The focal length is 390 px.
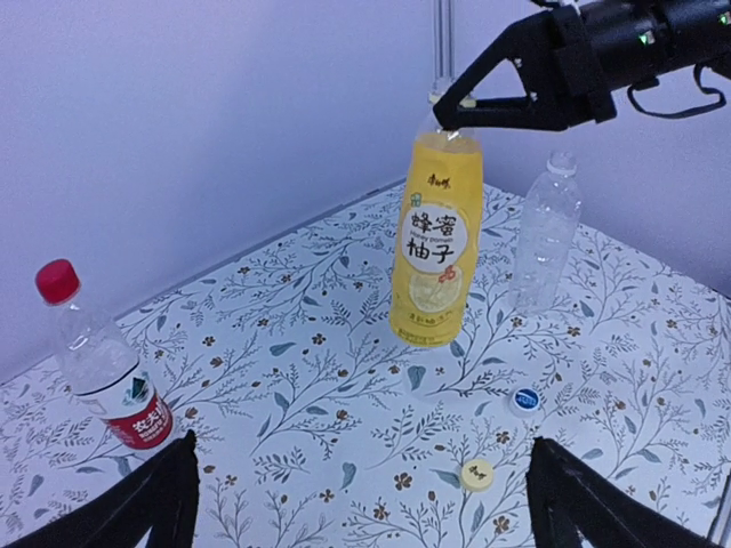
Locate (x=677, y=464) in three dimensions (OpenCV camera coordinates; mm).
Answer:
(318, 195, 267)

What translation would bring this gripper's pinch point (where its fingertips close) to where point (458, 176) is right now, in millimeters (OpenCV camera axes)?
(64, -113, 153)

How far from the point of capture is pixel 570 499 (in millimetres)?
68

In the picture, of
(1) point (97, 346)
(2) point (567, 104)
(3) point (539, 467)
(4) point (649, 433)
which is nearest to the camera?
(3) point (539, 467)

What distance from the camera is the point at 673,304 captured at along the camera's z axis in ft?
1.452

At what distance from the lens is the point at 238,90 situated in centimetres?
51.6

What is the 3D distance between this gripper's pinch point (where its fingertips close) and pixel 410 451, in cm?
27.0

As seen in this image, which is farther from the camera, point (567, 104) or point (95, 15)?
point (95, 15)

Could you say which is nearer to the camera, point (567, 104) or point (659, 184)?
point (567, 104)

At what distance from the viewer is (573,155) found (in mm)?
635

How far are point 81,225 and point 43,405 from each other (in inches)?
9.92

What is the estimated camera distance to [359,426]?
36.1 centimetres

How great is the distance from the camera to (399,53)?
26.64 inches

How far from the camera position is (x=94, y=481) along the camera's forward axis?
0.989 ft

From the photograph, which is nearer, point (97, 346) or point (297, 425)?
point (97, 346)

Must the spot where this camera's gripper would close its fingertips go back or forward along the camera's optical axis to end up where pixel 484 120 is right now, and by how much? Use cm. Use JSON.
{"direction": "forward", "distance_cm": 12.4}

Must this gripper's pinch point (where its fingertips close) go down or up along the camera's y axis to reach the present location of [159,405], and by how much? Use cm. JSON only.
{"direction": "down", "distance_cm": 7.2}

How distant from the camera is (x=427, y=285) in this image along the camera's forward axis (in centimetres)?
29.5

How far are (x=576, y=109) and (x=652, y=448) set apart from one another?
33.9 cm

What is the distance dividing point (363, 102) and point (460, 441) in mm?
589

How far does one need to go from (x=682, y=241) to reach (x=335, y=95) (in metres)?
0.663

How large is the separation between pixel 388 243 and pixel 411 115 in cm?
33.4

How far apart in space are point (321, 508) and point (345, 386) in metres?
0.137

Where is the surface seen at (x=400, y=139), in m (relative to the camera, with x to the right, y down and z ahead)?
(0.081, -0.271, 0.782)

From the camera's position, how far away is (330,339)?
45.6 cm

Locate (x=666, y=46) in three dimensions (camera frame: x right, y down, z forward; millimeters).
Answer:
(169, -124, 145)

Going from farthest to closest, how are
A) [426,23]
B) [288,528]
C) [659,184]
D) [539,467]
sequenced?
[426,23] → [659,184] → [288,528] → [539,467]
